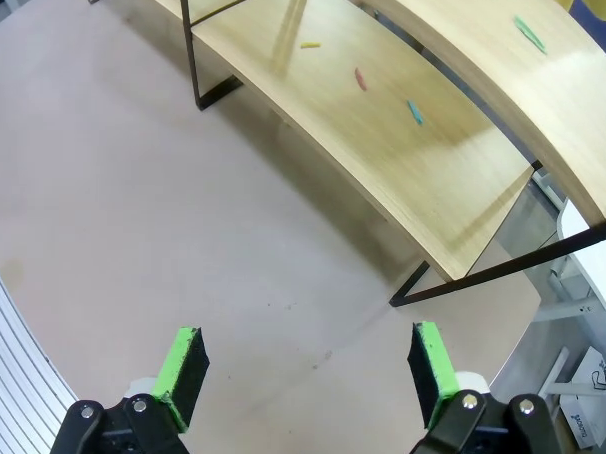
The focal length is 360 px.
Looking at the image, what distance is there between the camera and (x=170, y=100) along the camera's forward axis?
20.12 inches

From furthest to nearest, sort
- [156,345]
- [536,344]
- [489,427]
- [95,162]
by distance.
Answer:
[536,344] > [95,162] > [156,345] > [489,427]

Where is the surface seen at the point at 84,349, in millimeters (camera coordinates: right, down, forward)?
(-282, 157, 390)

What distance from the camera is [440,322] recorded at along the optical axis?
46.7cm

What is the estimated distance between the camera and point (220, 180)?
0.484 meters

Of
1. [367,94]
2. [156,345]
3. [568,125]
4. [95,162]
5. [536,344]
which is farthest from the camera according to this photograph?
[536,344]

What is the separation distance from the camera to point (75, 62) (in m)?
0.511

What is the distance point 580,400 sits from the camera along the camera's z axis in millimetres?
1119

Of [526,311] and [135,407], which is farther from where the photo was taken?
[526,311]

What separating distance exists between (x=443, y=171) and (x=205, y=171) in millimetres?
310

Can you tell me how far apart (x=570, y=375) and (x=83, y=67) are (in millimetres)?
2067

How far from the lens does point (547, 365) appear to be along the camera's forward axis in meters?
1.275

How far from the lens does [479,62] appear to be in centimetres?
16.2

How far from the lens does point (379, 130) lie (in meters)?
0.351

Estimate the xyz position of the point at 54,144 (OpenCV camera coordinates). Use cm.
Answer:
(-38.8, -13.1, 46.3)

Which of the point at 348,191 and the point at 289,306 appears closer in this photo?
the point at 289,306

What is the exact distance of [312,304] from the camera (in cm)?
45.3

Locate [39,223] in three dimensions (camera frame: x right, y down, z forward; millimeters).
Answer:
(-379, -7, 425)

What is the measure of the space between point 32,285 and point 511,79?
1.857ft

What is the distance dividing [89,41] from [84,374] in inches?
22.35

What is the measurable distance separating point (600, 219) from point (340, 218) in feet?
1.179

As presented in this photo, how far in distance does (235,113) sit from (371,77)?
0.753ft
